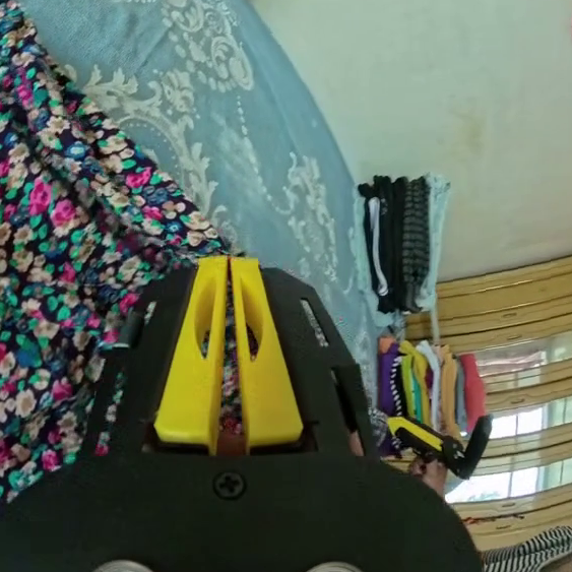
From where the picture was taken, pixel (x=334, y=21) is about 57.1 centimetres away.
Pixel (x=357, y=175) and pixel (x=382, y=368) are 74.2 centimetres apart.
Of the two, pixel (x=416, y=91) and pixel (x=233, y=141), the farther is pixel (x=416, y=91).
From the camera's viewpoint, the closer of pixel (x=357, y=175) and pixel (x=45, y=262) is pixel (x=45, y=262).
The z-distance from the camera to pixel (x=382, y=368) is 101.8 centimetres.
